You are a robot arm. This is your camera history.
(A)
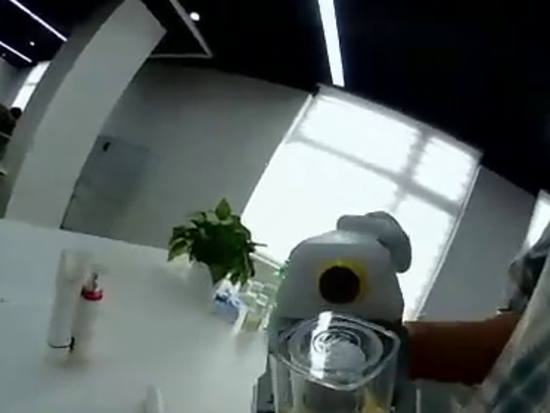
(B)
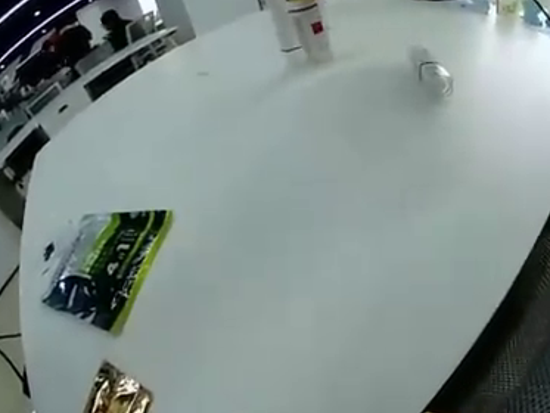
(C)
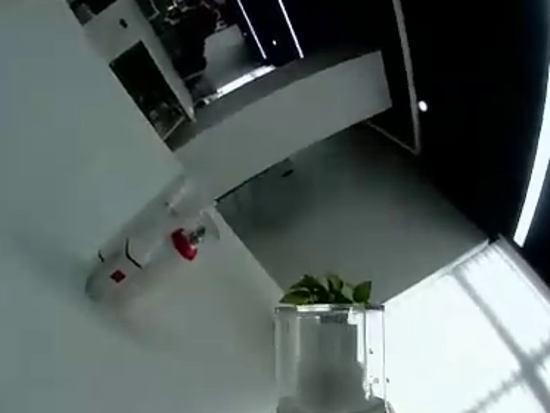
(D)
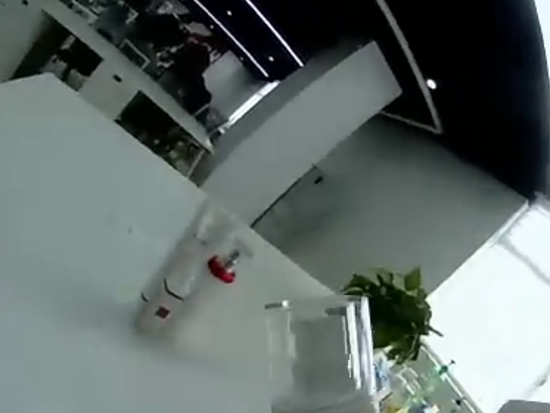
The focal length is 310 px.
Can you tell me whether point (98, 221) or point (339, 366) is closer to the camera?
point (339, 366)
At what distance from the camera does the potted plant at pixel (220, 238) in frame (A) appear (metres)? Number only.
1.21
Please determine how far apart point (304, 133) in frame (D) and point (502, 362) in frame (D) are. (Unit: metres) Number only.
2.56
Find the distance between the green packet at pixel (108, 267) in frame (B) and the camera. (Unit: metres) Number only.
0.25
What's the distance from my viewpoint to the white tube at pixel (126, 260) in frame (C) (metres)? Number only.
0.31
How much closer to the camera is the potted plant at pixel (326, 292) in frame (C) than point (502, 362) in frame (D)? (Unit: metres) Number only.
0.54
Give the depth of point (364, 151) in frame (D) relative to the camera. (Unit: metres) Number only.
3.74
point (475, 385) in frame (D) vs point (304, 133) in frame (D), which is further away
point (304, 133) in frame (D)
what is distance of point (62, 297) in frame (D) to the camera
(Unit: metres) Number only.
0.29
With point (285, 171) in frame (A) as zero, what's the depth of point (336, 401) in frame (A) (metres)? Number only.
-2.78
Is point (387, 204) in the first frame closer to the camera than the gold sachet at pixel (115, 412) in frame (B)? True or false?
False.
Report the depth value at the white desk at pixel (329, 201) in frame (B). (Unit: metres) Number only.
0.22
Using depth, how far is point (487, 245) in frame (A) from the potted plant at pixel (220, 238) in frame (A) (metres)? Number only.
2.34
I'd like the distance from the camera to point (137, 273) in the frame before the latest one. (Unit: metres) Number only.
0.33
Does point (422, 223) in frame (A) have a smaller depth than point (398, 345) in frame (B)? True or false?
False.
